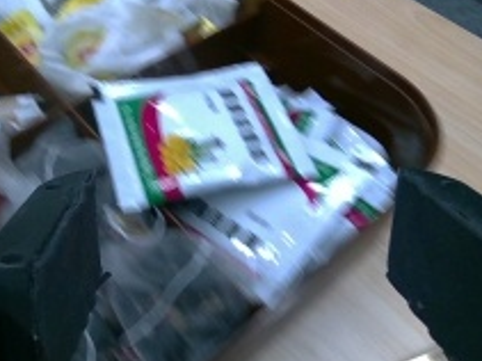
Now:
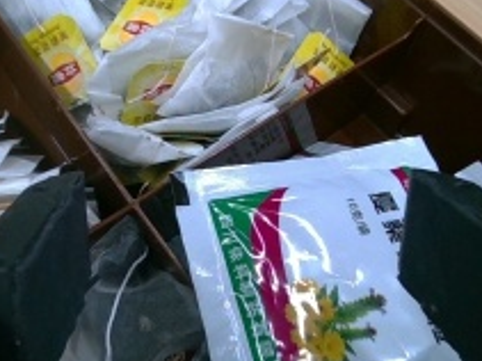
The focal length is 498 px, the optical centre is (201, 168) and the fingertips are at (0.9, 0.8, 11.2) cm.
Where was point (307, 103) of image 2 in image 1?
[191, 52]
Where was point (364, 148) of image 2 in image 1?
[218, 68]
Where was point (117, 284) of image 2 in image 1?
[56, 145]
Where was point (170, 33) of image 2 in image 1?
[93, 12]
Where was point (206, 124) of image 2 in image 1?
[118, 65]
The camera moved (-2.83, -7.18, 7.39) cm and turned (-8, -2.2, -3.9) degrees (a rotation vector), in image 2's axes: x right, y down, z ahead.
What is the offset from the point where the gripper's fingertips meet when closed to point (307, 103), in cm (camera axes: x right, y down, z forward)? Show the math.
Same point in image 1: (191, 52)
Lens distortion: small
With the camera's turn undone = (191, 52) rotated by (8, 2.2, 3.9) degrees = (221, -24)
Shift in y = -24 - 103 = -127 px
Pixels from centre = -24 - 168 = -192 px
Depth = (focal length · move down - pixels from centre · move ahead) / shift = (498 · (-7.18) - (-192) · 7.39) / (-127) = (-3575.64 - (-1418.88)) / (-127) = -2156.76 / (-127) = 17.0 cm
Right of the camera = (x - centre x) · depth / focal length = (307 - 201) · 17.0 / 498 = 3.6 cm
Down from the camera = (y - centre y) · depth / focal length = (103 - 168) · 17.0 / 498 = -2.2 cm
Offset = (right, down, depth) - fingertips = (3.6, -2.2, 17.0) - (0.9, 0.8, 11.2) = (2.7, -3.0, 5.8) cm
Would closing now pinch that exact spot? no
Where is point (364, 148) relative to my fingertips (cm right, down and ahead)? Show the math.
Same point in image 1: (218, 68)
Lens distortion: small
With the camera's turn undone = (218, 68) rotated by (8, 2.2, 3.9) degrees = (248, -5)
Shift in y = -5 - 148 = -153 px
Pixels from centre = -5 - 168 = -173 px
Depth = (focal length · move down - pixels from centre · move ahead) / shift = (498 · (-7.18) - (-173) · 7.39) / (-153) = (-3575.64 - (-1278.47)) / (-153) = -2297.17 / (-153) = 15.0 cm
Right of the camera = (x - centre x) · depth / focal length = (364 - 201) · 15.0 / 498 = 4.9 cm
Down from the camera = (y - centre y) · depth / focal length = (148 - 168) · 15.0 / 498 = -0.6 cm
Offset = (right, down, depth) - fingertips = (4.9, -0.6, 15.0) - (0.9, 0.8, 11.2) = (4.0, -1.4, 3.8) cm
Would closing now pinch that exact spot? no
